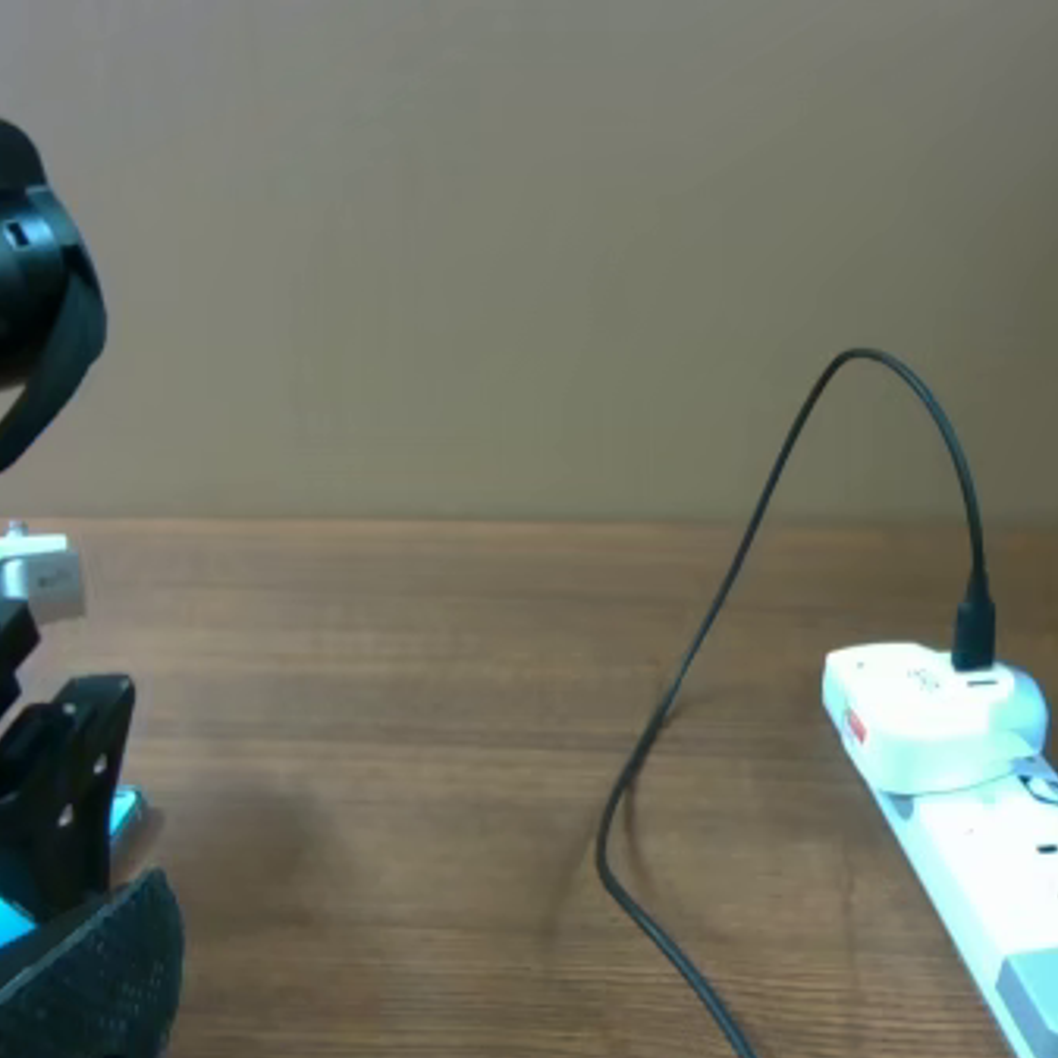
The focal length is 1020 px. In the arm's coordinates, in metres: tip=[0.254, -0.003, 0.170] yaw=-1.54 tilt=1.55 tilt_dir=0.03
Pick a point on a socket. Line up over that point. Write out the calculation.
Socket: pixel (1012, 864)
Spot straight below the gripper: below the picture
Error right in the picture ≈ 0.114 m
Error up in the picture ≈ 0.187 m
Picture right, in the arm's axes = (cos(yaw), sin(yaw)) = (cos(-1.54), sin(-1.54)) = (0.031, -1.000)
Picture up, in the arm's axes = (-sin(yaw), cos(yaw)) = (1.000, 0.031)
Move = error right × picture right + error up × picture up = 0.114 × (0.031, -1.000) + 0.187 × (1.000, 0.031) = (0.191, -0.108) m
Goal = tip + move = (0.254, -0.003) + (0.191, -0.108) = (0.445, -0.111) m
Length of the move = √(0.191² + (-0.108)²) = 0.219 m
Lined up already (within 0.02 m)? 0.219 ≥ 0.02, so no
